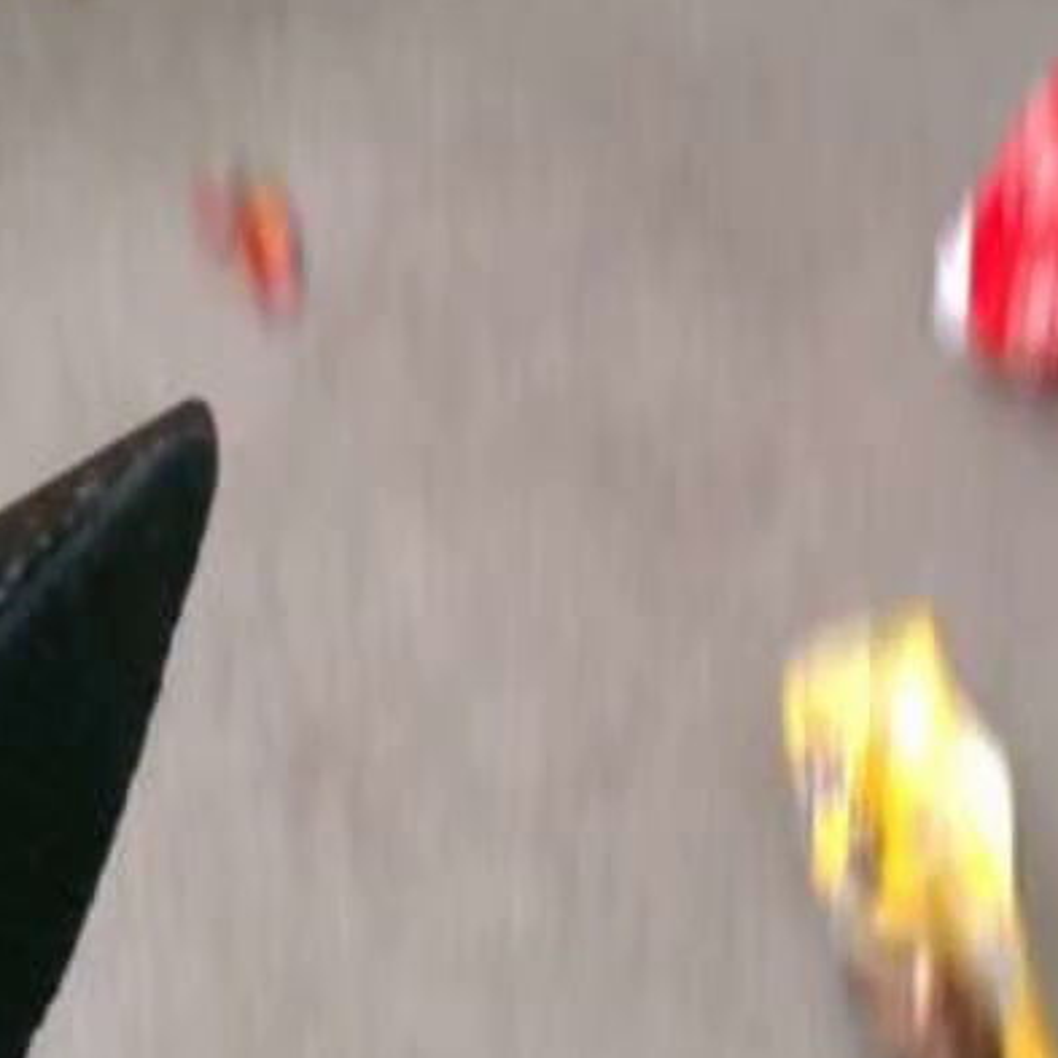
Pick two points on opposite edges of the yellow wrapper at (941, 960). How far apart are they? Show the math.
Actual size ~ 5.5 cm
Opposite edges: (855, 981), (1028, 940)
Size in the image = sqrt((1028 - 855)**2 + (981 - 940)**2) = 178 px
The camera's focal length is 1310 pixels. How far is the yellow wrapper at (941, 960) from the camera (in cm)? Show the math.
Depth = focal length * actual size / size in the image = 1310 * 5.5 / 178 = 40.5 cm
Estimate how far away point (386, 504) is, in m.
0.557
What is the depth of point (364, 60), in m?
0.760
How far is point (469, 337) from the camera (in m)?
0.617
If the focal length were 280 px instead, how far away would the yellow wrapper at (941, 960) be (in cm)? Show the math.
Depth = focal length * actual size / size in the image = 280 * 5.5 / 178 = 8.7 cm
